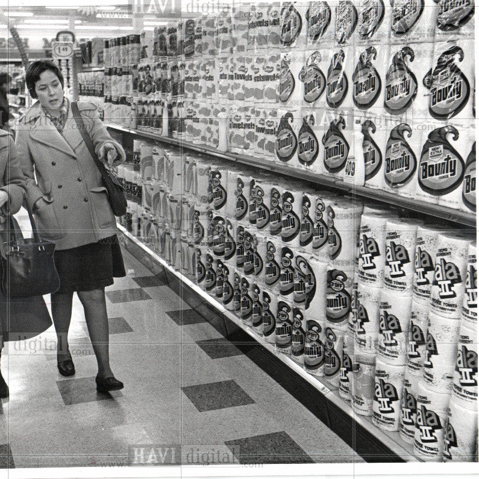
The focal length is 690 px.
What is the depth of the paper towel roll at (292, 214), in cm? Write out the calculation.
Endpoints: (292, 188), (289, 246)
Real size: about 23.5 cm
Size in the image = sqrt((292 - 289)^2 + (246 - 188)^2) = 58 px
Depth = focal length * real size / size in the image = 690 * 23.5 / 58 = 279.6 cm
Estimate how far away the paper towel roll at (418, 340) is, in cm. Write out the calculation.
Endpoints: (422, 298), (415, 374)
Real size: about 24.6 cm
Size in the image = sqrt((422 - 415)^2 + (374 - 298)^2) = 76 px
Depth = focal length * real size / size in the image = 690 * 24.6 / 76 = 223.3 cm
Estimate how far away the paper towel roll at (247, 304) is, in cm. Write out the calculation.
Endpoints: (247, 278), (247, 324)
Real size: about 20.9 cm
Size in the image = 324 - 278 = 46 px
Depth = focal length * real size / size in the image = 690 * 20.9 / 46 = 313.5 cm
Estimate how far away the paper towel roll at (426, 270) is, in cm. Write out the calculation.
Endpoints: (429, 225), (418, 302)
Real size: about 24.8 cm
Size in the image = sqrt((429 - 418)^2 + (302 - 225)^2) = 78 px
Depth = focal length * real size / size in the image = 690 * 24.8 / 78 = 219.4 cm
